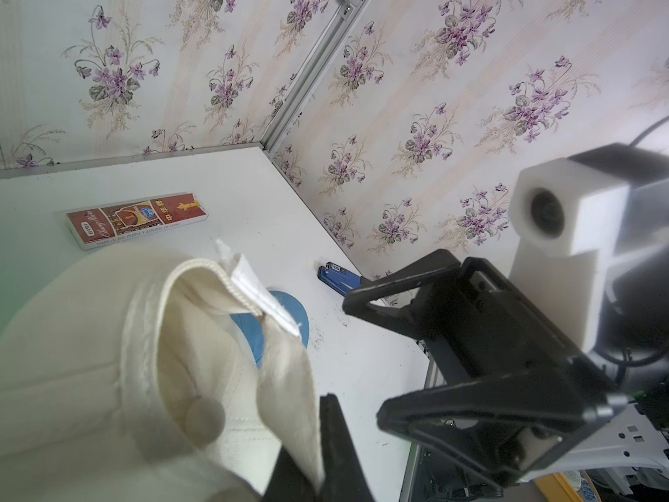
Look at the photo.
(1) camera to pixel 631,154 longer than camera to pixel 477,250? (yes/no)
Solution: no
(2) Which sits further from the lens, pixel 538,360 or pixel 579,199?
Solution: Seen from the camera, of pixel 579,199 and pixel 538,360 the further one is pixel 538,360.
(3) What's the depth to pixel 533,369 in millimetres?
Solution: From where the picture was taken, pixel 533,369 is about 132 mm away.
